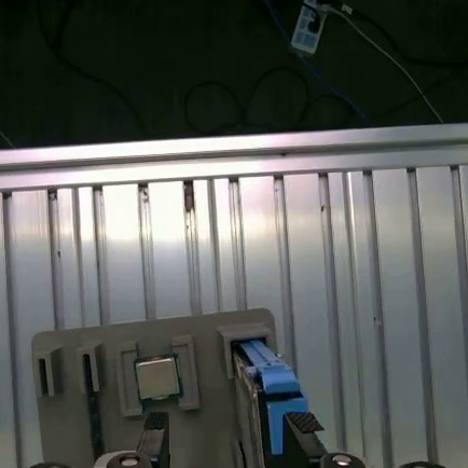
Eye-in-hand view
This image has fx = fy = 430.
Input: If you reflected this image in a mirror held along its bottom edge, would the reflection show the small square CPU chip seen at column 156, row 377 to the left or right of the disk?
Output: left
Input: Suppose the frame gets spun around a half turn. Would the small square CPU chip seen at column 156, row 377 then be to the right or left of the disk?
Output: right
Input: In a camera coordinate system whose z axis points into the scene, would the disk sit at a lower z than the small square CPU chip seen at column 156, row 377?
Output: yes
